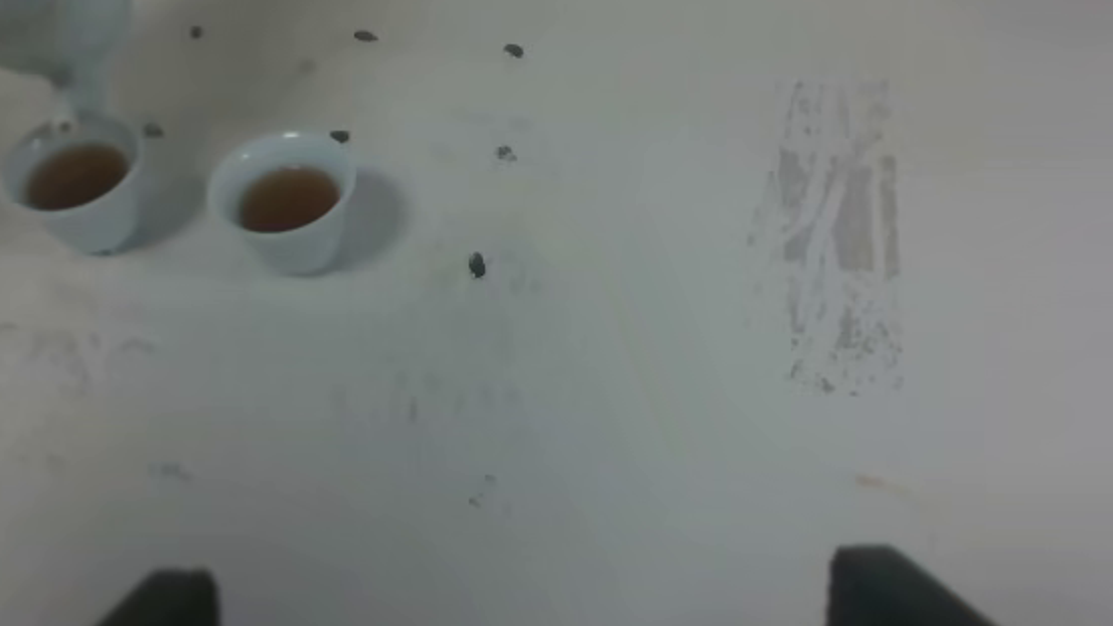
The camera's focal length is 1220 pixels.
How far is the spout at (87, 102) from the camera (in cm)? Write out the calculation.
Physical size ~ 2.1 cm
Edges: (55, 102), (105, 102)
Size in pixels = 105 - 55 = 50 px
Depth = focal length * physical size / size in pixels = 1220 * 2.1 / 50 = 51.2 cm
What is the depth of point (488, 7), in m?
0.592
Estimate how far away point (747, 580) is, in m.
0.393
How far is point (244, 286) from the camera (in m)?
0.491
